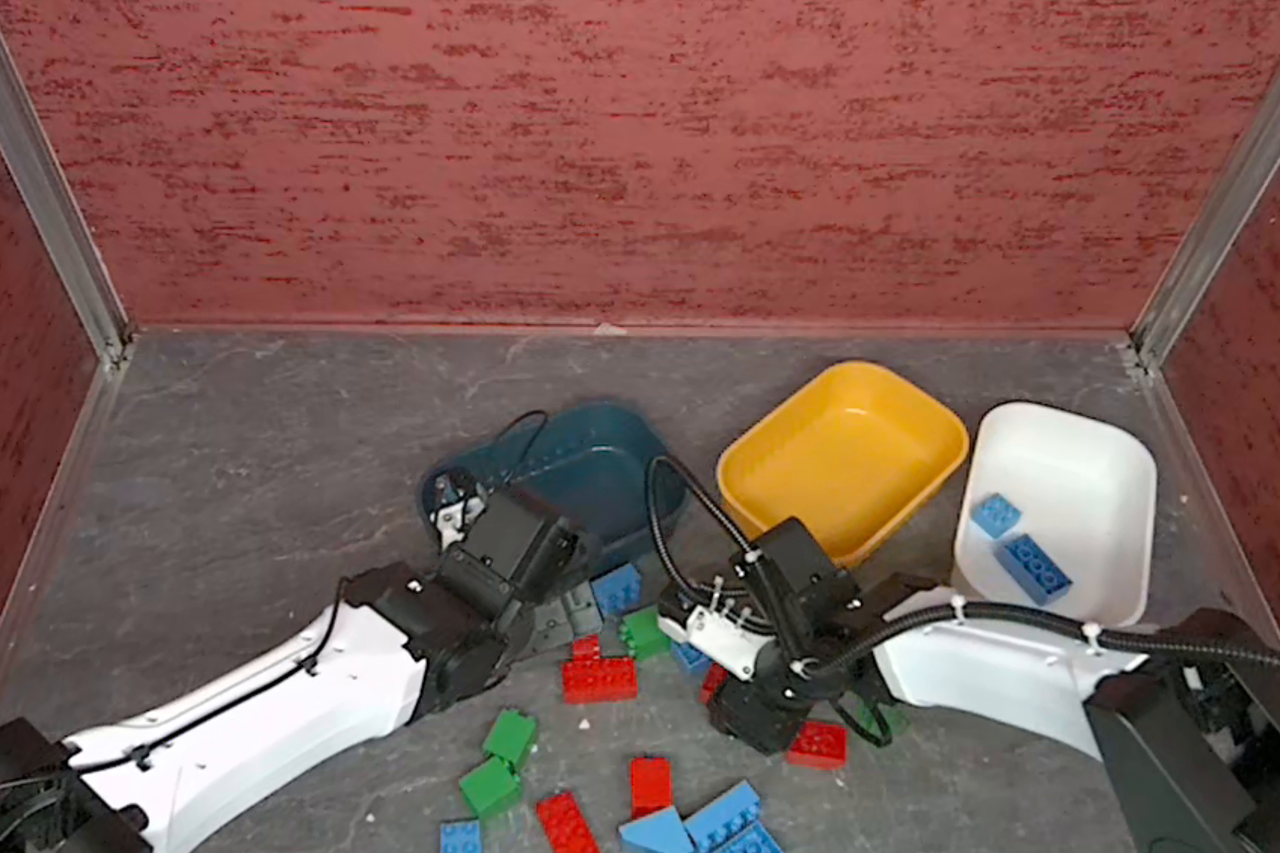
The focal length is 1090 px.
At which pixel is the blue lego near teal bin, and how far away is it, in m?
(618, 591), 1.003 m
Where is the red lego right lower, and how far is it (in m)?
(823, 746), 0.917 m
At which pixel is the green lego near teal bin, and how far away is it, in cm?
(640, 636), 97.4 cm
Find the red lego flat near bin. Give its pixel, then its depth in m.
(591, 675), 0.955 m
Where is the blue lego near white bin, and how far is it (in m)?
(1021, 556), 1.029 m
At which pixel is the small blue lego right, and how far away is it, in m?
(994, 513), 1.062 m
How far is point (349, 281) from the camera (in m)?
1.224
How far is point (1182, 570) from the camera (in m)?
1.053
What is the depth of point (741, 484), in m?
1.091
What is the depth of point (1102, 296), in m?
1.231
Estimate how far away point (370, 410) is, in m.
1.176
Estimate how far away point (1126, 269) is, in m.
1.197
